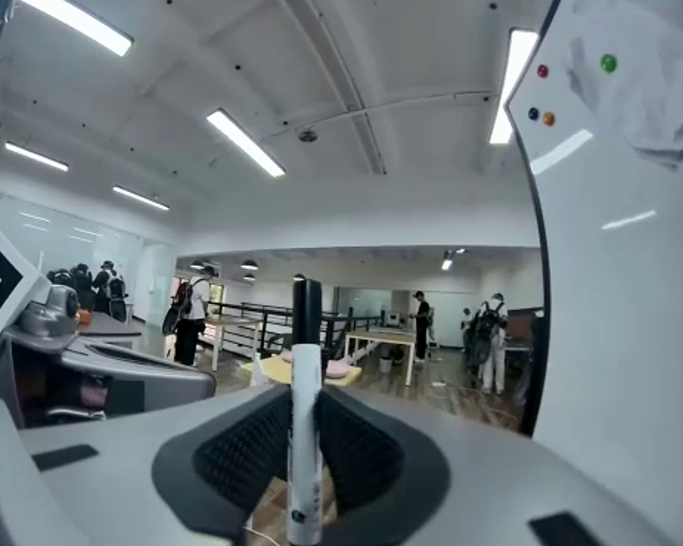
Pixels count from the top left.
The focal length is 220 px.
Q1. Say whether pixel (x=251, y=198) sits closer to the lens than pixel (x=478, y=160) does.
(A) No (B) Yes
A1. (A) No

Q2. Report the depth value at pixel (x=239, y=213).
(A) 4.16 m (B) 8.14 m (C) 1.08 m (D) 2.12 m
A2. (A) 4.16 m

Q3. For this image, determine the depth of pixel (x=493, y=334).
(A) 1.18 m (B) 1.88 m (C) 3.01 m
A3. (C) 3.01 m

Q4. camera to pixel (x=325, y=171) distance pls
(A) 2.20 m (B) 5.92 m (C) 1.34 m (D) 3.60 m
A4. (D) 3.60 m

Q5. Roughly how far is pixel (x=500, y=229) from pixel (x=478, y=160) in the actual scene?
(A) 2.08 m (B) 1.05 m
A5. (B) 1.05 m

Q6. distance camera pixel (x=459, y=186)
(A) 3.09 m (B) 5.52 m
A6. (A) 3.09 m

